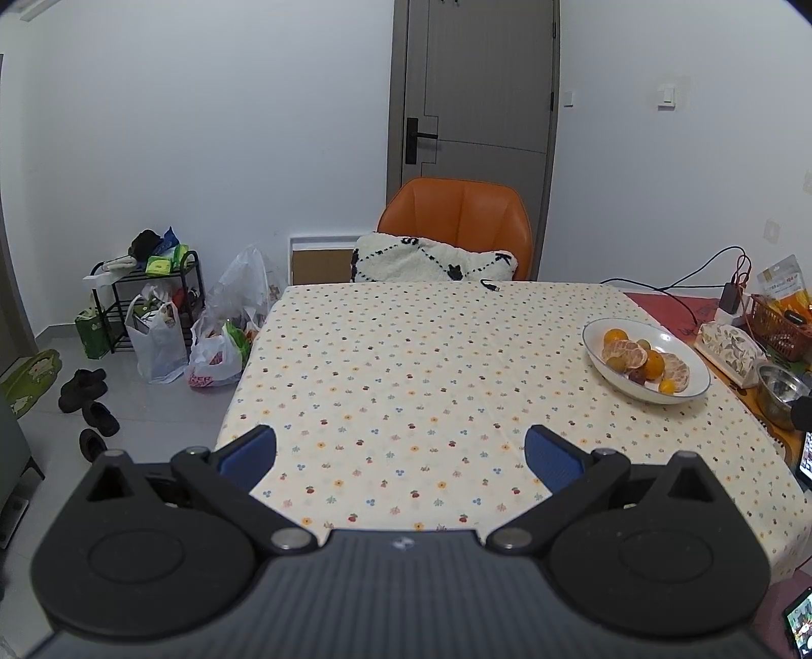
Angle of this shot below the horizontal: 28 degrees
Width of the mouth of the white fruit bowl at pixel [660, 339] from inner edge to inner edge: 19 centimeters
